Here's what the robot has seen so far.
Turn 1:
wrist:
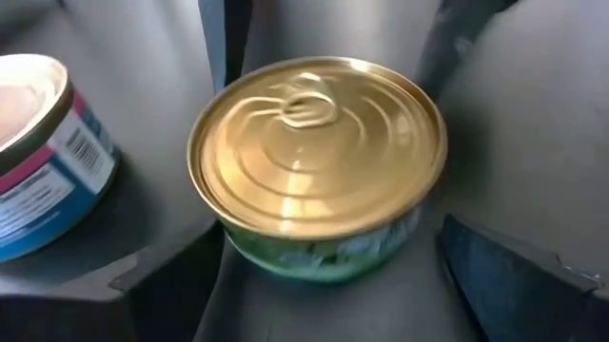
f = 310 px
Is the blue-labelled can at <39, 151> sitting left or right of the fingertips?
left
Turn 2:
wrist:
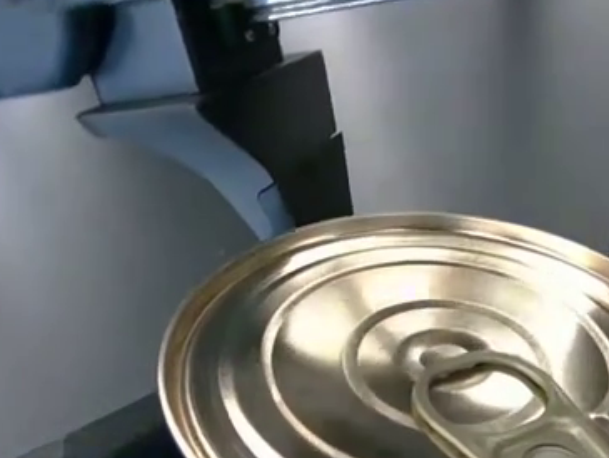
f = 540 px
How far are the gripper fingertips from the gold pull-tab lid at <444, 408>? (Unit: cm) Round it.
3
